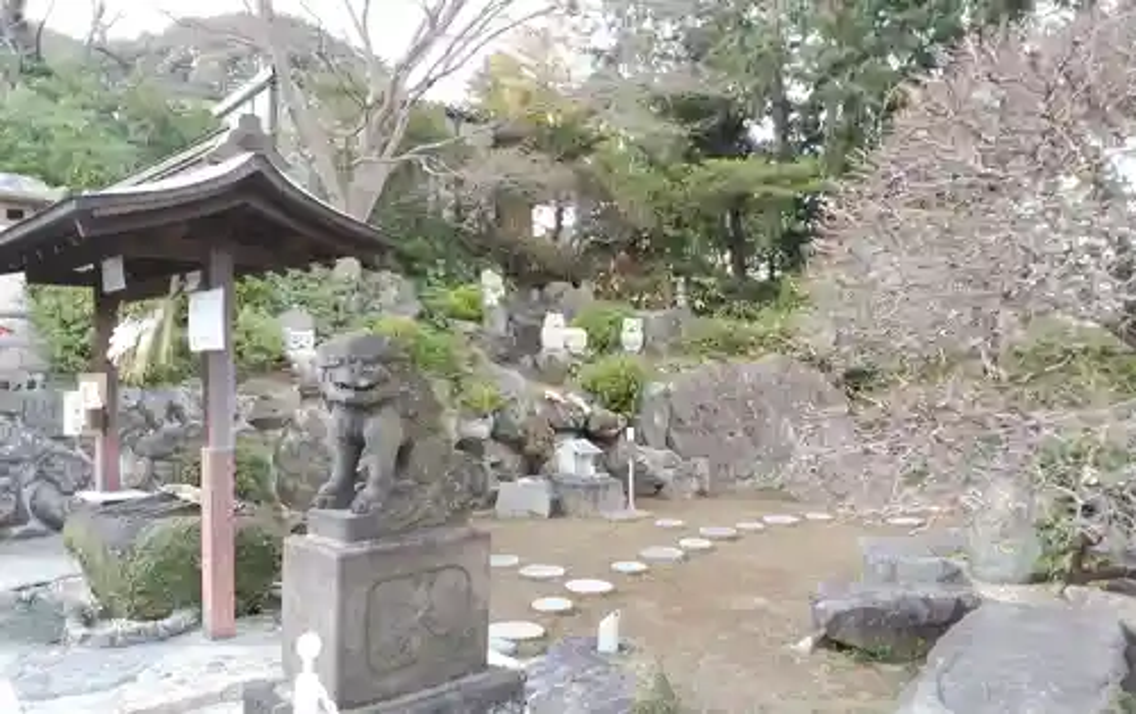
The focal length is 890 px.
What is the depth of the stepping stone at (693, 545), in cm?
846.9
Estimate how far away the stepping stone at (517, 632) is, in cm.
575.8
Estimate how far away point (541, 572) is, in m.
7.387
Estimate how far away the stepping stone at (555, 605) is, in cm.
641.0
